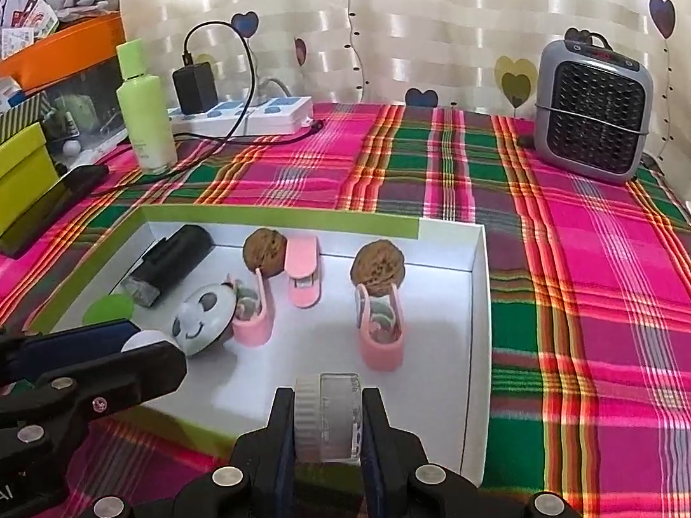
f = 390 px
1. Can you estimate how wide the white ribbed cap at (327, 402) actually is? [cm]
1.8
2. How far is the green bottle at (140, 95) to the white ribbed cap at (327, 402)? [cm]
38.0
